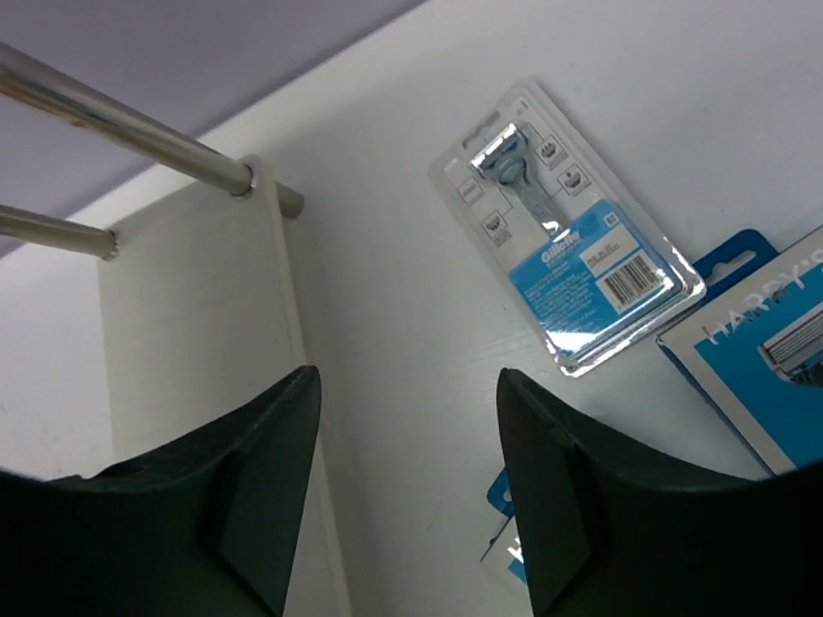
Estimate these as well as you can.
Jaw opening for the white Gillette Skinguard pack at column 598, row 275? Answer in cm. 9.6
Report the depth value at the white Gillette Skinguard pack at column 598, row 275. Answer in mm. 314
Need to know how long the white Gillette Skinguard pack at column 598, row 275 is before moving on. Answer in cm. 19.7
